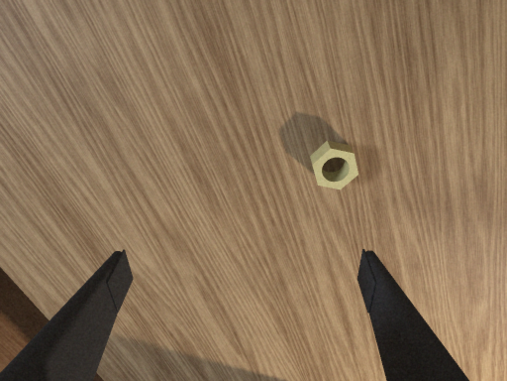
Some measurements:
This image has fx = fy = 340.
The approach-axis offset between the TCP and the nut near (339, 175) is 9.1cm.
The horizontal and vertical correction to target the spot at pixel (444, 142) is 12.1cm right and 1.3cm up.
For the fingers to line up with the spot at pixel (259, 13), the hand should shift 0.5cm right.
In the pointing direction, the distance still to close between the jaws and the spot at pixel (10, 258) is 9.7cm.
The along-axis distance from the fingertips to the spot at pixel (444, 142) works out to 9.7cm.
Relative to my fingers, the nut near (339, 175) is on my right.
